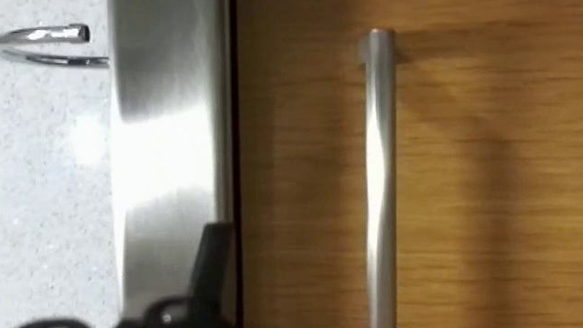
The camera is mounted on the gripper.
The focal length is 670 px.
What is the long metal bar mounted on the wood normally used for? Pulling something open
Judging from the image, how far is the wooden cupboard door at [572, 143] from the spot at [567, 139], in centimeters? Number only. 0.2
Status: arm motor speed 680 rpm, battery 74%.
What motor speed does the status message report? 680 rpm
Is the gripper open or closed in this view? It can't be told for certain, because only a blurry dark part shows at the bottom edge.
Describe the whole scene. A wood-grain panel with a long, silvery bar handle fills the right side of the view. To its left are a shiny brushed-metal strip and a pale speckled surface with a curved chrome object on it. A blurry dark shape shows at the bottom edge.
